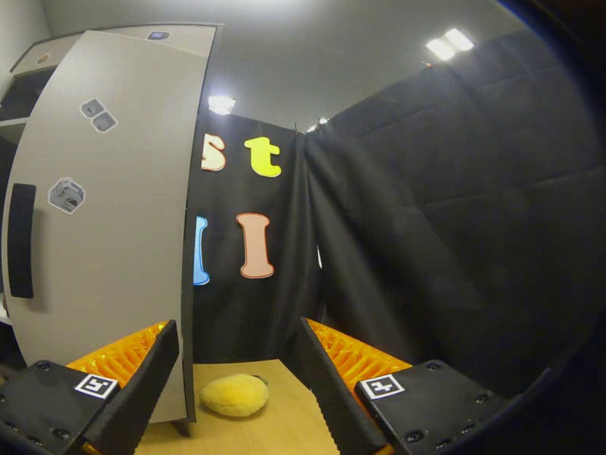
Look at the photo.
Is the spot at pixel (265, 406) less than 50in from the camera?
Yes.
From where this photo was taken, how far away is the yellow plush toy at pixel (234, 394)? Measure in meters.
0.524m from the camera.
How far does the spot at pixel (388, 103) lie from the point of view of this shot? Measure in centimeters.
Looks like 92.2cm.
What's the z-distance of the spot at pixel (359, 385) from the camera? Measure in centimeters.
It's roughly 7.6cm from the lens.
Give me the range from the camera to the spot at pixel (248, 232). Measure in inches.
That's 43.0in.
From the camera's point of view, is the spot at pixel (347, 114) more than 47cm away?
Yes.
